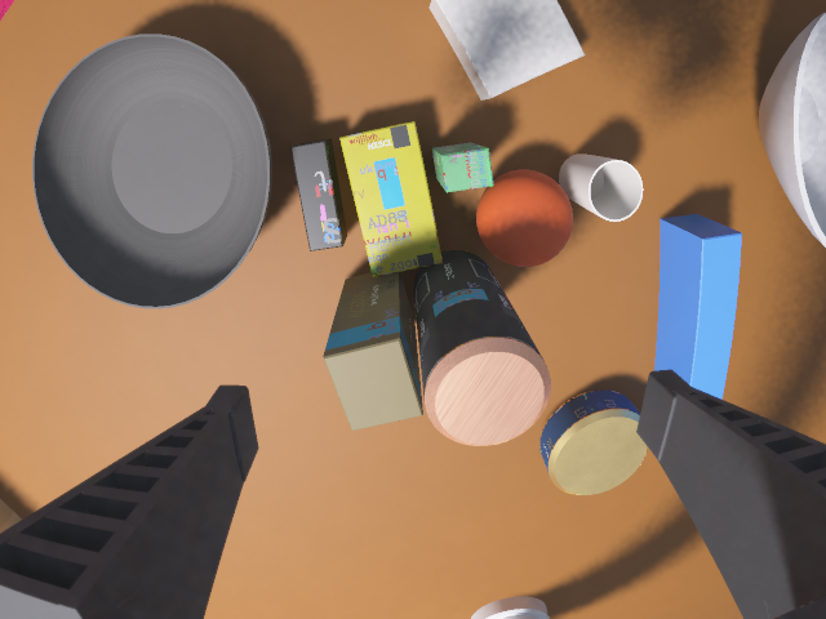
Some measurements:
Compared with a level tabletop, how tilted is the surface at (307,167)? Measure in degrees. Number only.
0
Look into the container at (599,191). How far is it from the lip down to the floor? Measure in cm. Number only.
5
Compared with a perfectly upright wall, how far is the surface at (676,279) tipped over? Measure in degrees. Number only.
0
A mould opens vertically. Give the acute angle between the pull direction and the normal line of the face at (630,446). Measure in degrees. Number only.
0
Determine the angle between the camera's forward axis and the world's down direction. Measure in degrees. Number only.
23
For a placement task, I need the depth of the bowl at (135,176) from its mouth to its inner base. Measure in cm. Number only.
4
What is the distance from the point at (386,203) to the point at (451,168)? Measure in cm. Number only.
5
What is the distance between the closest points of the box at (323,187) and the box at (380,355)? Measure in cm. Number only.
3
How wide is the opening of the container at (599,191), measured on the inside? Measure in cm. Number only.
3
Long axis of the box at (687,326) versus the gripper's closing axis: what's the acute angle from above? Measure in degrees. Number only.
81
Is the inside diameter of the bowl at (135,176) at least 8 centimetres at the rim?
yes
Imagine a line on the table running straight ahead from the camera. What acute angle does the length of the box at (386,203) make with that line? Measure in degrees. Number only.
6
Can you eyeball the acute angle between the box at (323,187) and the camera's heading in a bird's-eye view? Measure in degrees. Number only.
2
